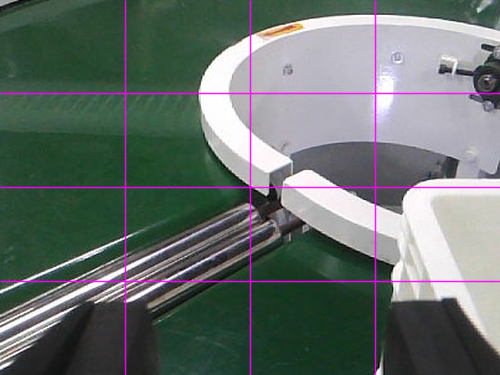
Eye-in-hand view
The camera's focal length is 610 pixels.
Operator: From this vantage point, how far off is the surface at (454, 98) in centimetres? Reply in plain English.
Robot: The z-distance from the camera to the surface at (454, 98) is 103.8 centimeters.
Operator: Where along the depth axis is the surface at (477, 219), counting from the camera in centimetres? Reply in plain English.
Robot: The z-distance from the camera to the surface at (477, 219) is 31.6 centimeters.
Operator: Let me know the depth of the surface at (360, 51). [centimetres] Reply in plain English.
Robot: The scene depth at the surface at (360, 51) is 103.6 centimeters.
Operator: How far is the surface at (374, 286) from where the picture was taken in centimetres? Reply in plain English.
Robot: Looking through the camera, the surface at (374, 286) is about 56.9 centimeters away.
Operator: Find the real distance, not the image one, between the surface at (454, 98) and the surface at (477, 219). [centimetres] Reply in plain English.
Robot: Measured point to point, the surface at (454, 98) and the surface at (477, 219) are 77.6 centimeters apart.
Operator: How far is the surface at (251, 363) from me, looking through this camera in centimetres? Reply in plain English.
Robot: Measured from the camera, the surface at (251, 363) is 49.7 centimeters away.
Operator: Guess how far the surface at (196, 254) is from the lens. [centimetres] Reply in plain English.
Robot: Relative to the camera, the surface at (196, 254) sits at a depth of 60.5 centimeters.
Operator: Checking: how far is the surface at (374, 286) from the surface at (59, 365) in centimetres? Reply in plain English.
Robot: From the surface at (374, 286) to the surface at (59, 365) it is 49.7 centimeters.
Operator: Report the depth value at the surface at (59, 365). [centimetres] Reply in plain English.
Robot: The surface at (59, 365) appears at a camera distance of 9.9 centimeters.
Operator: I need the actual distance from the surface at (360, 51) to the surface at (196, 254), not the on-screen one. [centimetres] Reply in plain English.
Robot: The real-world distance between the surface at (360, 51) and the surface at (196, 254) is approximately 57.6 centimeters.
